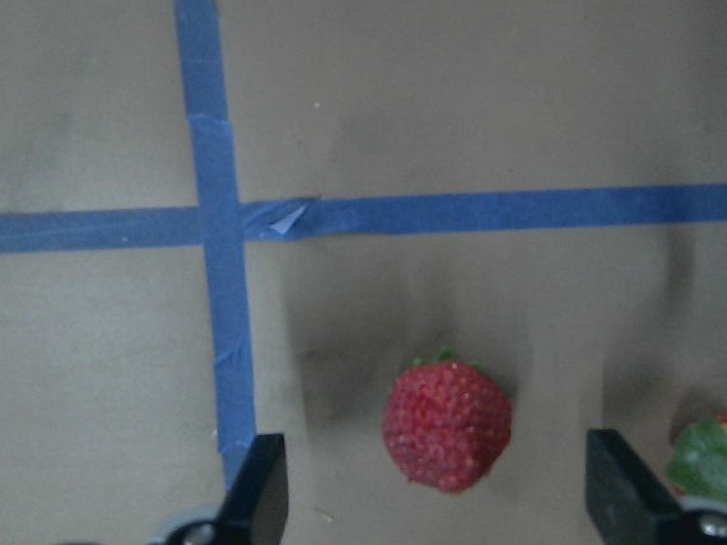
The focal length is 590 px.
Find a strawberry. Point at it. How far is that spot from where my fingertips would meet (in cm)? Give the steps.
Where the fingertips would meet: at (433, 454), depth ≈ 16.0 cm
Strawberry: at (447, 417), depth ≈ 13.9 cm
Ahead = object depth - fingertip depth = 13.9 - 16.0 = -2.1 cm
Right of the fingertips ≈ 0.2 cm
Down from the fingertips ≈ -1.6 cm
Total distance = sqrt(ahead^2 + right^2 + down^2) = sqrt((-2.1)^2 + 0.2^2 + (-1.6)^2) = 2.6 cm
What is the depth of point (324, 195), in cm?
14.8
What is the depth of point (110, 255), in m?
0.150
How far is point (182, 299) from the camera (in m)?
0.152
